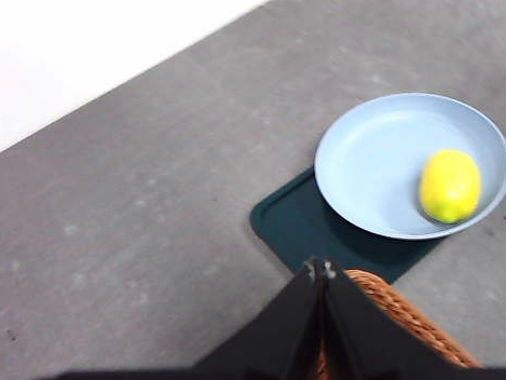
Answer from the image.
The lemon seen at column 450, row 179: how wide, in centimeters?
about 5.6 cm
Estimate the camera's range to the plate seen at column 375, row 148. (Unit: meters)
about 0.568 m
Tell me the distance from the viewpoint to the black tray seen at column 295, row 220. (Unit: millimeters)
about 518 mm
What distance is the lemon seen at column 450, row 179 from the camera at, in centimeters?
about 45.6 cm
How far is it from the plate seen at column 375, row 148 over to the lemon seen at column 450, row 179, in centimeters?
about 13.0 cm
